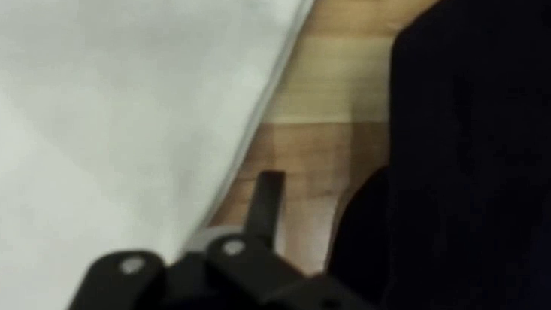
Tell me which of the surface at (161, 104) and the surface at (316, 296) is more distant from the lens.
the surface at (161, 104)
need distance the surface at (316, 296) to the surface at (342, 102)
around 8.3 cm
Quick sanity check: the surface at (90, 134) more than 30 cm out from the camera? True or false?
false
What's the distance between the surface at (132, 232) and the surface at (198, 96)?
around 4.7 cm
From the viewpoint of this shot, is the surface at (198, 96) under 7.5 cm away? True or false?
false
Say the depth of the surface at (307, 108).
around 16.5 cm
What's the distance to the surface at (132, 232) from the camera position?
around 17.3 cm
